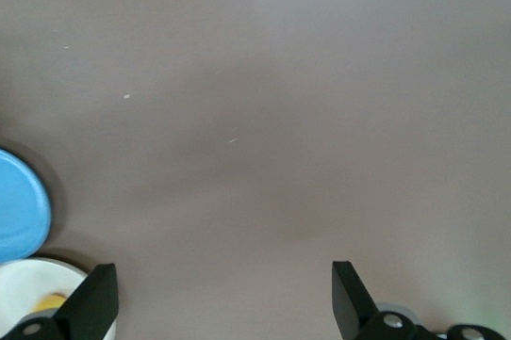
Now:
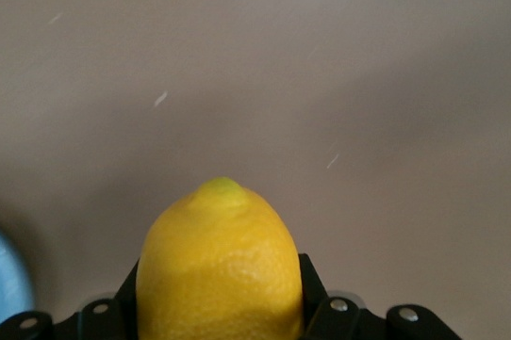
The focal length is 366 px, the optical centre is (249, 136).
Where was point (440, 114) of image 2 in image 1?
[306, 109]
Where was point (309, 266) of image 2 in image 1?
on the gripper
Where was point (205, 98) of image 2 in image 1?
[156, 93]
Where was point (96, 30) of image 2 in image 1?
[93, 50]
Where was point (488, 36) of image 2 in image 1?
[336, 61]
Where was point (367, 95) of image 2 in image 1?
[257, 95]
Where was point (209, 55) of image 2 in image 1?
[159, 67]
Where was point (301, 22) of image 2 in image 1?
[214, 49]
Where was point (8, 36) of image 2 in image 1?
[44, 52]
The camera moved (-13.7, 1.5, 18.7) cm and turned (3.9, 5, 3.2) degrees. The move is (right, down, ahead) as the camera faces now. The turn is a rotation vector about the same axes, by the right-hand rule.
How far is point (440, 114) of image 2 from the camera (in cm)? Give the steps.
Match in image 1: (306, 109)
Lens distortion: small
Without the rotation = (306, 109) rotated by (-3.9, -5, -3.2) degrees = (273, 132)
Shift in x = 273 - 440 = -167 px
Pixels from centre = 273 - 249 = 24 px
Depth = (focal length * move right - pixels from centre * move ahead) / shift = (366 * (-13.7) - 24 * 18.7) / (-167) = (-5014.2 - 448.8) / (-167) = -5463 / (-167) = 32.7 cm
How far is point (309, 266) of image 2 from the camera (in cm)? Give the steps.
Match in image 1: it moves with the camera, so can't triangulate
Depth: about 14.3 cm
